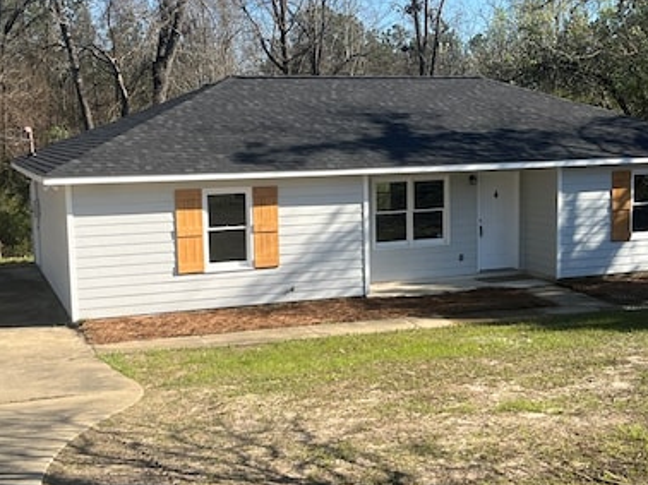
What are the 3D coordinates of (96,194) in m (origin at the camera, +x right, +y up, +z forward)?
(-3.37, 0.71, 13.55)

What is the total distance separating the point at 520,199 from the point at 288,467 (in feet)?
39.4

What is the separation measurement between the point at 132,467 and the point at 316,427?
165 centimetres

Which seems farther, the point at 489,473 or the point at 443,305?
the point at 443,305

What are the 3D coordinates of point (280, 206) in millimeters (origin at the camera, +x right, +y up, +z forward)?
(-705, 580, 14744)

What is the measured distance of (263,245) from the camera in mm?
14651

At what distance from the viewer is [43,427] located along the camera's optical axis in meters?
8.09

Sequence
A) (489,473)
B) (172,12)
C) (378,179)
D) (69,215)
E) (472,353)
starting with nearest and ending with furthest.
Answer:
(489,473), (472,353), (69,215), (378,179), (172,12)

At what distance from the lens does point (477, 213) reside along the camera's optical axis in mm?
17237

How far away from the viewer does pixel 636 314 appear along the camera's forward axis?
538 inches

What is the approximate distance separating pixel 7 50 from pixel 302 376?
1188 inches

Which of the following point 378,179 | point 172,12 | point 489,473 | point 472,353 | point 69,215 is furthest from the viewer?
point 172,12

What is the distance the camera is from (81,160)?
13.7 metres

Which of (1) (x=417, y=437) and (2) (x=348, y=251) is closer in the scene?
(1) (x=417, y=437)

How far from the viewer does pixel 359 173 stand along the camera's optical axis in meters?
14.7

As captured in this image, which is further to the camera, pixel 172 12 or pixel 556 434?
pixel 172 12

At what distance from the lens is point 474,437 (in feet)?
23.8

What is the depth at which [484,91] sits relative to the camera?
20176 millimetres

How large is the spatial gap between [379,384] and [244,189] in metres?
5.88

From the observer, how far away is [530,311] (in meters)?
14.1

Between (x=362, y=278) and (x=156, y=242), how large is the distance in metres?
3.53

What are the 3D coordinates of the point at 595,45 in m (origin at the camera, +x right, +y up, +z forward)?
(7.28, 5.28, 24.52)

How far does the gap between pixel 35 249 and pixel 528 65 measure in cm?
1519
